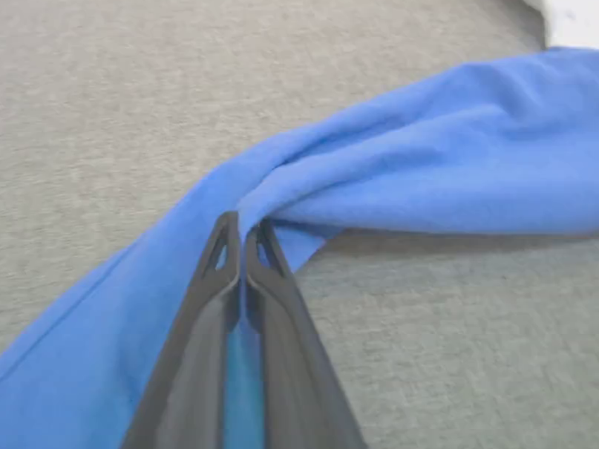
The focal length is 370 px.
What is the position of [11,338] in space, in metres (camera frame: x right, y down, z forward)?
(-0.103, 0.042, 0.115)

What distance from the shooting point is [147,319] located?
0.375ft

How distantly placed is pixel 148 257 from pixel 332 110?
10.3 centimetres

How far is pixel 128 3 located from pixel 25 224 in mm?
158

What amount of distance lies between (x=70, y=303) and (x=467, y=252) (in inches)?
5.63

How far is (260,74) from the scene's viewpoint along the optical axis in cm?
17.4

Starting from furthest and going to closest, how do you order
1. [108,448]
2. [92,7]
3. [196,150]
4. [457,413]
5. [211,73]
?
[92,7] → [211,73] → [196,150] → [457,413] → [108,448]

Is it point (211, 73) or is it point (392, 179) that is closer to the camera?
point (392, 179)

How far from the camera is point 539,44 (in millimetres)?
191

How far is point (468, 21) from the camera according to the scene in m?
0.198

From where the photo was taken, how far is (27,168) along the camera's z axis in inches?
5.65

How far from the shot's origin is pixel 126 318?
11.5cm

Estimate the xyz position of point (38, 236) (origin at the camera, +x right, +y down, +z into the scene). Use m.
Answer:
(-0.105, 0.006, 0.131)

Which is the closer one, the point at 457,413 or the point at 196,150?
the point at 457,413

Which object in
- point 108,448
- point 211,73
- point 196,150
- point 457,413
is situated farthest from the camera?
point 211,73

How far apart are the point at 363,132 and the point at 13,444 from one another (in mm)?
163

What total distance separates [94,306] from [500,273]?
14.2 cm

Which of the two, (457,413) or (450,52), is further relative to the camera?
(450,52)

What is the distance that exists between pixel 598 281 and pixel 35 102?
252 mm

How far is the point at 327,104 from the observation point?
167 mm

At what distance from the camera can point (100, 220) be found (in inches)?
5.33

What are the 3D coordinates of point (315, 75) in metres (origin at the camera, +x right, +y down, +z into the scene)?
(0.008, -0.073, 0.175)

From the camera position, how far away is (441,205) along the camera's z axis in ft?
0.432
